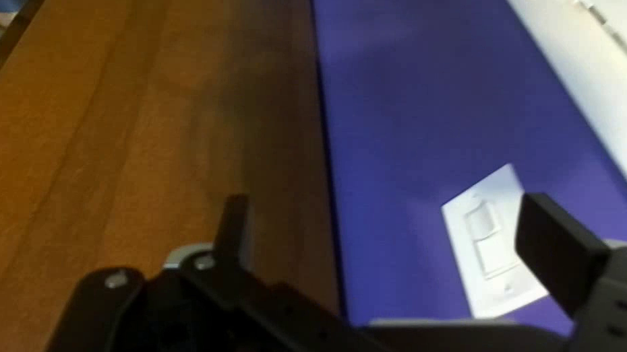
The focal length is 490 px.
[INFO] the brown cabinet at (93, 147) ↔ the light switch at (487, 241) distance: 14.3 in
[INFO] depth of point (458, 200): 18.7 in
[INFO] 3D distance between point (443, 248) and point (32, 111): 15.5 in
[INFO] point (464, 176) to point (448, 9) straight line: 9.5 in
[INFO] which nearer point (448, 9) vs the brown cabinet at (93, 147): the brown cabinet at (93, 147)
[INFO] distance between point (23, 94) and point (458, 200): 16.3 in
